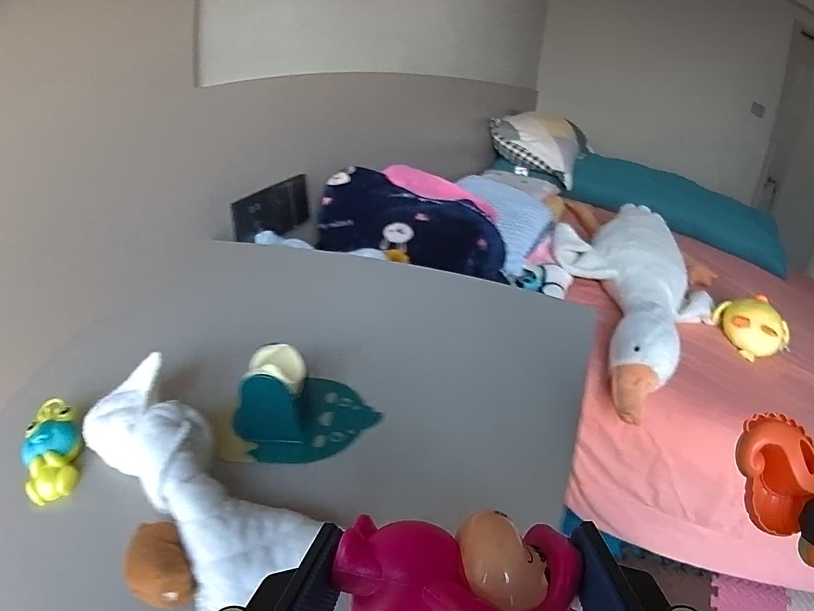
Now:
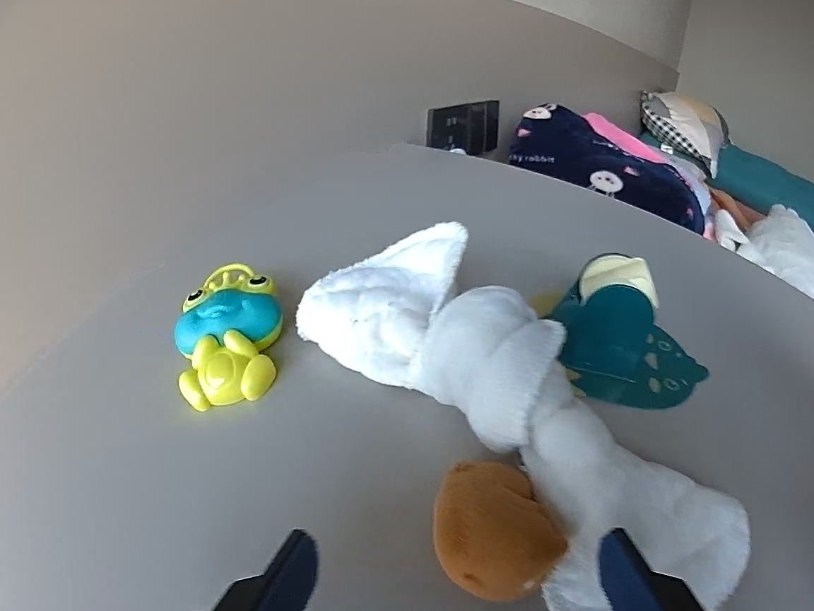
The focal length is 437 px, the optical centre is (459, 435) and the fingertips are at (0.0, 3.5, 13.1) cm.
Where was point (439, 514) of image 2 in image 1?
[127, 555]
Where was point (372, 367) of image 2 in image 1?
[121, 464]
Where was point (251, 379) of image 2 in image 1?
[63, 481]
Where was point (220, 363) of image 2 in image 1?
[45, 473]
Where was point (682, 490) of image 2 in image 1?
[289, 526]
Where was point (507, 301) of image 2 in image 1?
[159, 415]
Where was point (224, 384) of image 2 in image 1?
[49, 486]
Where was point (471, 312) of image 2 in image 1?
[138, 429]
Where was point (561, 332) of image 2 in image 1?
[185, 429]
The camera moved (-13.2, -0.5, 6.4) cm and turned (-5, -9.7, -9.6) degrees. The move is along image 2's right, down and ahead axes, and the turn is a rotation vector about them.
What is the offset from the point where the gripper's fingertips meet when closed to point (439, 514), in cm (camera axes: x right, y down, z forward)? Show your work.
Match in image 1: (127, 555)
Lens distortion: too large to triangulate
Depth by eye ≈ 12.5 cm
Right of the camera = (x - centre x) × depth / focal length = (439 - 459) × 12.5 / 437 = -0.6 cm
Down from the camera = (y - centre y) × depth / focal length = (514 - 435) × 12.5 / 437 = 2.3 cm
From the fingertips = (right, down, depth) - fingertips = (-0.6, 2.3, 12.5) - (0.0, 3.5, 13.1) = (-0.6, -1.2, -0.6) cm
Between the fingers? maybe
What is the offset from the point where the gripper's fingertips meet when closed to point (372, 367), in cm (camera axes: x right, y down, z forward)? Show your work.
Match in image 1: (121, 464)
Lens distortion: too large to triangulate
Depth by eye ≈ 17.7 cm
Right of the camera = (x - centre x) × depth / focal length = (372 - 459) × 17.7 / 437 = -3.5 cm
Down from the camera = (y - centre y) × depth / focal length = (367 - 435) × 17.7 / 437 = -2.8 cm
From the fingertips = (right, down, depth) - fingertips = (-3.5, -2.8, 17.7) - (0.0, 3.5, 13.1) = (-3.5, -6.3, 4.6) cm
Between the fingers? no
